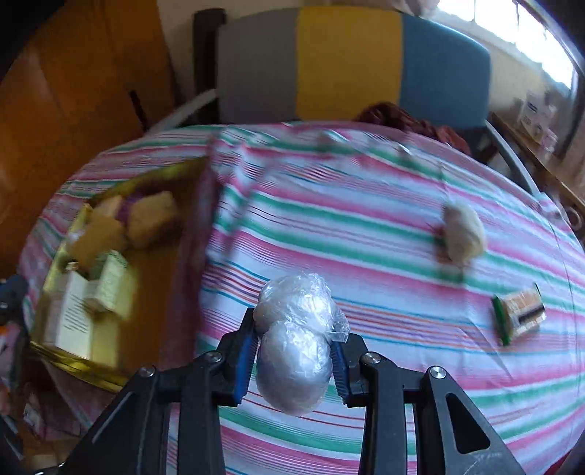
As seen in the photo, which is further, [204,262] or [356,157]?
[356,157]

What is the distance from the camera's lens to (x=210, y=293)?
0.668 ft

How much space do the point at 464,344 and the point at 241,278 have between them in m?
0.236

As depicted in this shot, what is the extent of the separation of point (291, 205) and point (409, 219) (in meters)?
0.150

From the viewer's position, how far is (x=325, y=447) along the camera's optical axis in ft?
0.426

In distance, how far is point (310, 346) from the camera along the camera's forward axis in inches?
3.41

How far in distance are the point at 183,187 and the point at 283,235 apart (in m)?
0.174

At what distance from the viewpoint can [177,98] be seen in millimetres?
1037

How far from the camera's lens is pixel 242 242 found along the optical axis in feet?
0.744

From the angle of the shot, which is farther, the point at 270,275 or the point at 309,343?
the point at 270,275

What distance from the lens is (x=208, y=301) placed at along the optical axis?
19.8 cm

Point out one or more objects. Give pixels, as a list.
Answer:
- tray (73,362)
- green-edged snack packet (519,314)

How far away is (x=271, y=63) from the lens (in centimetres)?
62.8

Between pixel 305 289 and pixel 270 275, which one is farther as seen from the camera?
pixel 270 275

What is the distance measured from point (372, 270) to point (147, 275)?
25.7 cm

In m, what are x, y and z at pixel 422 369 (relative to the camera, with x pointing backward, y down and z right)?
(-0.159, 0.103, 0.118)

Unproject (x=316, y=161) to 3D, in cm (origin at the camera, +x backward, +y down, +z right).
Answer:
(-30.8, -13.8, 3.8)

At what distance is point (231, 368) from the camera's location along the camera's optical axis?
0.239 feet
